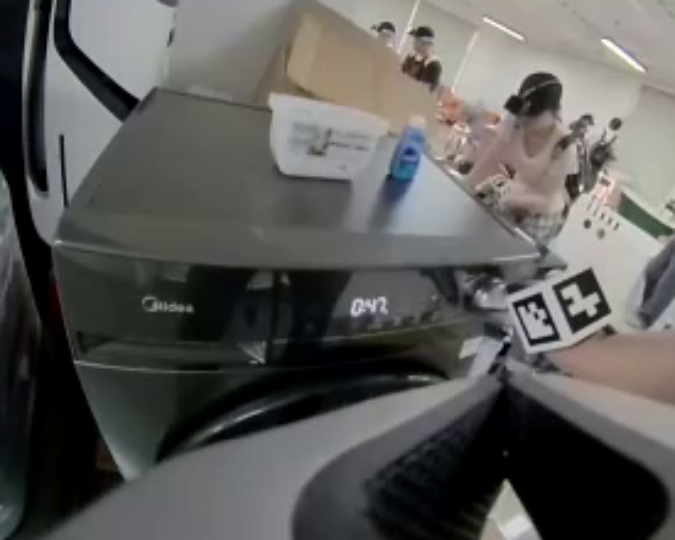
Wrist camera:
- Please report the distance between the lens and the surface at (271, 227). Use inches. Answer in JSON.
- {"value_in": 16.4}
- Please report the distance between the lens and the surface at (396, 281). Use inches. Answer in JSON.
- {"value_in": 16.4}
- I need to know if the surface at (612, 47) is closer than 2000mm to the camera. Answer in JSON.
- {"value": false}
